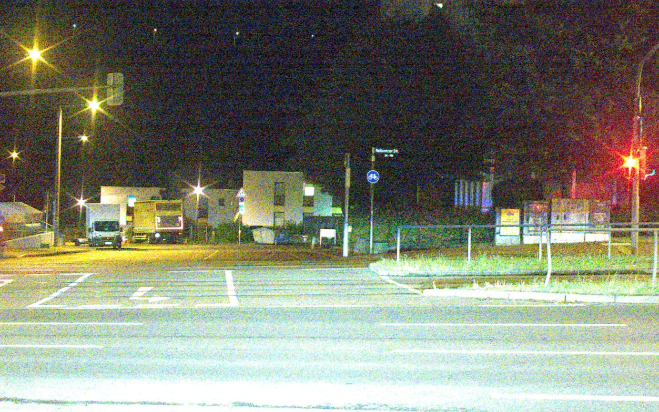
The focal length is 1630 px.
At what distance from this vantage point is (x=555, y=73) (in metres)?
52.0

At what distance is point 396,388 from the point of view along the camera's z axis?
549 inches

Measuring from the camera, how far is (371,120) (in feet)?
193

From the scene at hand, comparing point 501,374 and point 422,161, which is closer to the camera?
point 501,374

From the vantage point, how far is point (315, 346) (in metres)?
17.5

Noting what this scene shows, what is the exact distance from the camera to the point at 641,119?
169 feet

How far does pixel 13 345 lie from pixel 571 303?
9386 millimetres

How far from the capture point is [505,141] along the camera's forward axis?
207 feet

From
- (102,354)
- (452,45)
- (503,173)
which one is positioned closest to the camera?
(102,354)

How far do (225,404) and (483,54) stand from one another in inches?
1901

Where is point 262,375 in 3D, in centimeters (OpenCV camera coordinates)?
(-60, 153, 1481)

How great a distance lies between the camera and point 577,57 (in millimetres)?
52197

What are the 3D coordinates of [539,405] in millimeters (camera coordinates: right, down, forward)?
(1675, 1581, 13045)

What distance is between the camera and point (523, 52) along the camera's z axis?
5235cm

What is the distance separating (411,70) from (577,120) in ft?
30.1

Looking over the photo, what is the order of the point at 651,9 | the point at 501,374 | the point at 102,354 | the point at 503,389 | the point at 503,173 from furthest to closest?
1. the point at 503,173
2. the point at 651,9
3. the point at 102,354
4. the point at 501,374
5. the point at 503,389

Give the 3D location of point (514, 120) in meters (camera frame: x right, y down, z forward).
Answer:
(6.36, -2.90, 56.16)

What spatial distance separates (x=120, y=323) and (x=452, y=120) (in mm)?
38571

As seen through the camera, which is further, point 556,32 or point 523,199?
point 523,199

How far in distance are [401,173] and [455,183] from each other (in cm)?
1286

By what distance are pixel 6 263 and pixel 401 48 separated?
25.0 meters

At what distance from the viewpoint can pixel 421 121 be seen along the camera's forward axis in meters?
58.2

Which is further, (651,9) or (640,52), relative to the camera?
(640,52)
